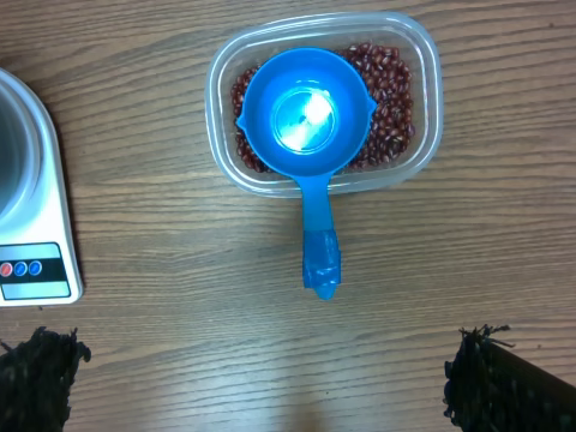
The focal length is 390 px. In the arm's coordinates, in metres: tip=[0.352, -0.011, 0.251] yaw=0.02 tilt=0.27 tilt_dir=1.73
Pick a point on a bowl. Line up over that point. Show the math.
Bowl: at (331, 30)
Where the gripper would land: (281, 207)
Offset right in the image ≈ 0.034 m
Offset up in the image ≈ 0.130 m
Image right, in the arm's axes = (cos(yaw), sin(yaw)) = (cos(0.02), sin(0.02)) = (1.000, 0.020)
Image up, in the arm's axes = (-sin(yaw), cos(yaw)) = (-0.020, 1.000)
Move = offset right × image right + offset up × image up = 0.034 × (1.000, 0.020) + 0.130 × (-0.020, 1.000) = (0.031, 0.131) m
New position = tip + move = (0.352, -0.011) + (0.031, 0.131) = (0.383, 0.120) m
Distance to move = √(0.031² + 0.131²) = 0.135 m
Lined up already (within 0.02 m)? 0.135 ≥ 0.02, so no
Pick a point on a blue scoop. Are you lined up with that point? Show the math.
Blue scoop: at (310, 103)
Where the gripper would land: (281, 207)
Offset right in the image ≈ 0.022 m
Offset up in the image ≈ 0.086 m
Image right, in the arm's axes = (cos(yaw), sin(yaw)) = (cos(0.02), sin(0.02)) = (1.000, 0.020)
Image up, in the arm's axes = (-sin(yaw), cos(yaw)) = (-0.020, 1.000)
Move = offset right × image right + offset up × image up = 0.022 × (1.000, 0.020) + 0.086 × (-0.020, 1.000) = (0.020, 0.086) m
New position = tip + move = (0.352, -0.011) + (0.020, 0.086) = (0.372, 0.075) m
Distance to move = √(0.020² + 0.086²) = 0.088 m
Lined up (within 0.02 m)? 0.088 ≥ 0.02, so no
